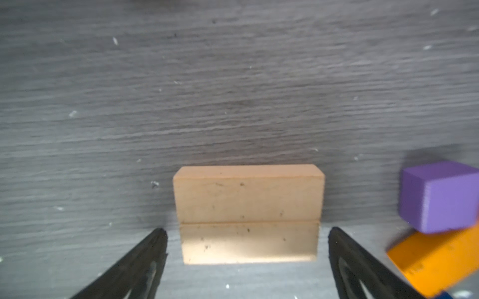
### does the tool need to go right to center on the purple cube
yep

### Looking at the gripper, is the orange brick off to its left or its right?
right

### How should the TCP move vertically in its camera image, up or down, to point straight at the orange brick?
down

### The purple cube: does the gripper go up or down in its camera picture to point straight at it?
up

### Let me know the depth of the orange brick. Measure in inches.
about 3.7 in

